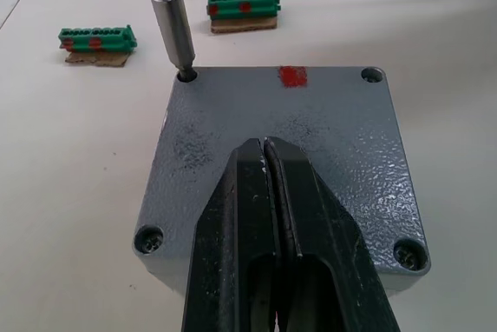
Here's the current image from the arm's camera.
Q1. How much length does the green terminal block at [106, 40] have? Answer in metres. Tell me briefly.
A1. 0.045 m or so.

Q2. Teleop here, how wide is the green terminal block at [106, 40] so I can set the jaws? Answer in metres. Tell me briefly.
A2. Looks like 0.014 m.

Q3. What's the depth of the green terminal block at [106, 40] in this frame? Answer in metres. Tell me briefly.
A3. The depth is 0.202 m.

